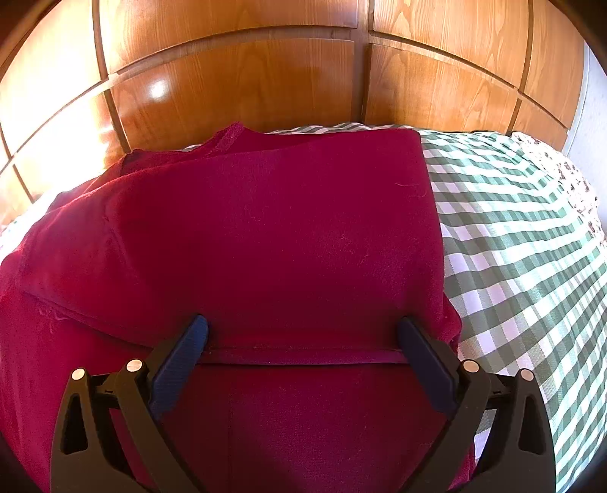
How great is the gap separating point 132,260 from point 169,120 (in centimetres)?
28.3

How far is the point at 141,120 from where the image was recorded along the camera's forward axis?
26.4 centimetres

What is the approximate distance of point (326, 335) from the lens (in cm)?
10.4

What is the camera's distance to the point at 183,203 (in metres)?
0.127

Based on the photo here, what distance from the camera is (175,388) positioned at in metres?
0.071

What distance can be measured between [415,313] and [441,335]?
0.072 feet

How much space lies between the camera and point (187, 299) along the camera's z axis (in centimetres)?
11.5

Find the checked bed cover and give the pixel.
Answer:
(523, 235)

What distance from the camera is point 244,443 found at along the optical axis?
7.6 centimetres

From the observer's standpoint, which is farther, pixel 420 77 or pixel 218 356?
pixel 420 77

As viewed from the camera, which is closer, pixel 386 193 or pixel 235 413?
pixel 235 413

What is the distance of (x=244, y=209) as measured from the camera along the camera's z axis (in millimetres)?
125

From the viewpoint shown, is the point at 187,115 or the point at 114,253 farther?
the point at 187,115

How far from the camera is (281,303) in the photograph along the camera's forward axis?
11.1cm

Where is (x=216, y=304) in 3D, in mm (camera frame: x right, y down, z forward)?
(-45, 26, 113)

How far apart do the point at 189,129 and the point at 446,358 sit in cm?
40.3

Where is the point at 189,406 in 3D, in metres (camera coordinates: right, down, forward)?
(-0.055, 0.074, 0.086)

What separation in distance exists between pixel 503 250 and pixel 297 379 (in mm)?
195
